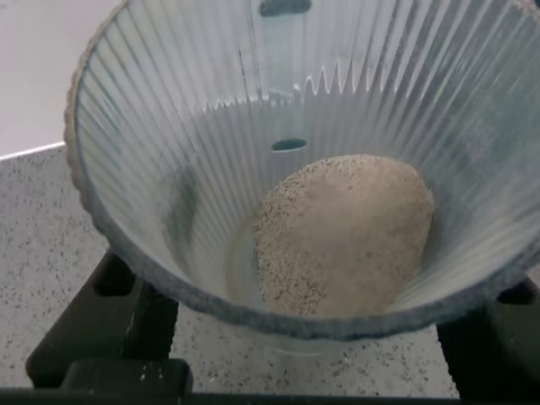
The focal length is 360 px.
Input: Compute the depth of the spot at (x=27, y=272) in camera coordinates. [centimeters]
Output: Roughly 28 centimeters from the viewpoint.
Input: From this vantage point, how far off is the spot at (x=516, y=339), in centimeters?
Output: About 7 centimeters.
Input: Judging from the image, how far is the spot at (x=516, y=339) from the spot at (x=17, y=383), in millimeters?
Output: Approximately 286 millimeters.
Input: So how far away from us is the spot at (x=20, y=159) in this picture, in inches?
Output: 13 inches or so.
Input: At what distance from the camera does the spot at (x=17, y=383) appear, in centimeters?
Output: Close to 24 centimeters.
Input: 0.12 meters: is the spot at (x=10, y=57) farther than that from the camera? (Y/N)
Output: Y
